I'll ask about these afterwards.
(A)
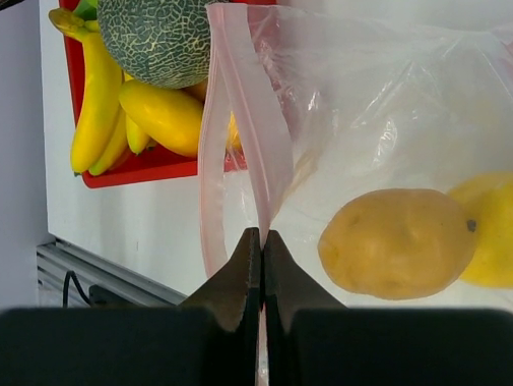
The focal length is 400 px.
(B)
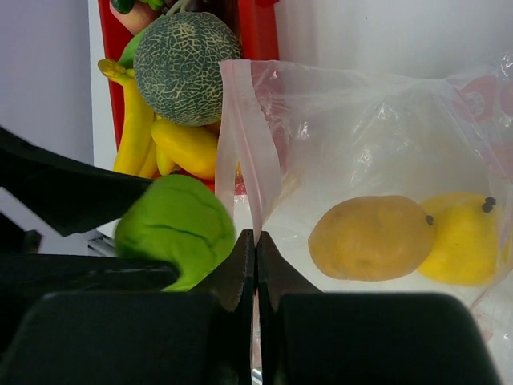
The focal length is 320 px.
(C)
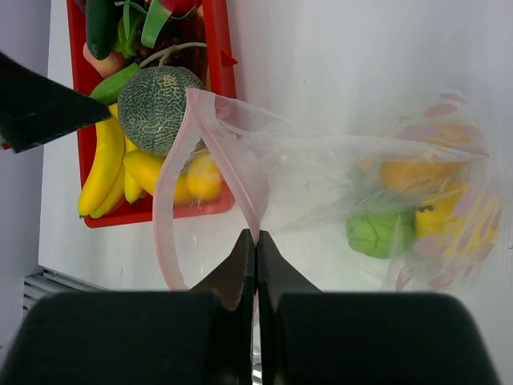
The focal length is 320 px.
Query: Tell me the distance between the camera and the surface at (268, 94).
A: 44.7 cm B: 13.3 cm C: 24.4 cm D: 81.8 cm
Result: A
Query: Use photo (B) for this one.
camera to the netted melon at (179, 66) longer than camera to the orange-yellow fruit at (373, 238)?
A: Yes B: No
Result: A
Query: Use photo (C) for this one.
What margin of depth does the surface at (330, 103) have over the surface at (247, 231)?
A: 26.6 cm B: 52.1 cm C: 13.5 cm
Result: A
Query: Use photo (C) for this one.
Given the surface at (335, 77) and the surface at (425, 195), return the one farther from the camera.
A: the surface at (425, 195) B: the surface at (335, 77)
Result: B
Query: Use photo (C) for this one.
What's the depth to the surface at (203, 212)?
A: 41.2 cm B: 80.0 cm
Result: A
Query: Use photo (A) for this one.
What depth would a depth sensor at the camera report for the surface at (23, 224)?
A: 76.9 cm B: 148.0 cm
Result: A
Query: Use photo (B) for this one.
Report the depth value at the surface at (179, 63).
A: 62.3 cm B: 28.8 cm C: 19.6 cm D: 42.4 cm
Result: B
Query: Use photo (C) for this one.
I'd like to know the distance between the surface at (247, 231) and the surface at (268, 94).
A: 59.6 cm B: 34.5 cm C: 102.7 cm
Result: B
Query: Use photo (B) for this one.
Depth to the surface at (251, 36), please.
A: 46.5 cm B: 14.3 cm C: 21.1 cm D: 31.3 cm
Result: D
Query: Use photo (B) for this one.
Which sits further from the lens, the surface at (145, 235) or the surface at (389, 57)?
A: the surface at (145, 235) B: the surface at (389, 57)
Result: B
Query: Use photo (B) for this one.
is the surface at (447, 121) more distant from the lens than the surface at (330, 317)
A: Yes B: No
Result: A
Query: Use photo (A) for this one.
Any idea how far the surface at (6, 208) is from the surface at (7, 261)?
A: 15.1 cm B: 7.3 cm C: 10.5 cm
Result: C
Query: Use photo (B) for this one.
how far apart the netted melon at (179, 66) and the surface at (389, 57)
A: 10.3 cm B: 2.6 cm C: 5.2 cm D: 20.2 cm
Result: D
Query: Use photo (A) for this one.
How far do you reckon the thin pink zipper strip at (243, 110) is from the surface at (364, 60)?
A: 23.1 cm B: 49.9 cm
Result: A
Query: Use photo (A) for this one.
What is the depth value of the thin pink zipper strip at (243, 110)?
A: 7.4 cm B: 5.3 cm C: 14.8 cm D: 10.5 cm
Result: C
